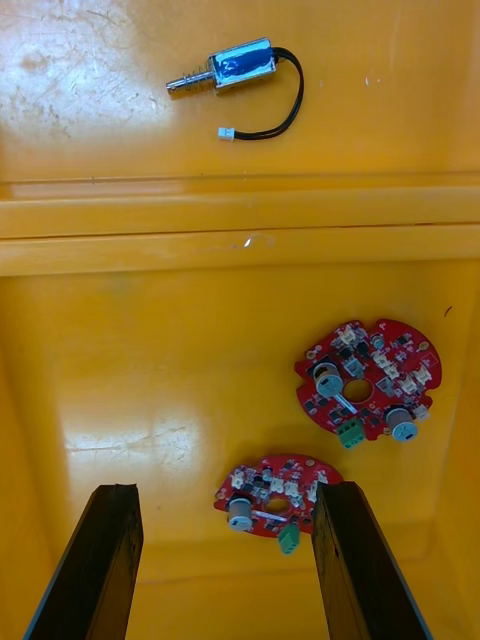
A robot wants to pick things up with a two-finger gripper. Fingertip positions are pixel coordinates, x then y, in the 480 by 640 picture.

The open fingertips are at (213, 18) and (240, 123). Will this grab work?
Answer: Yes

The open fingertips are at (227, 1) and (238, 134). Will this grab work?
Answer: Yes

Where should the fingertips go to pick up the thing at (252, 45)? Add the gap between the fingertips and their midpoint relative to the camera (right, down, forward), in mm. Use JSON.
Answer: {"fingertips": [[228, 25], [241, 112]], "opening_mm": 39, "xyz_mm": [2, -120, 196]}

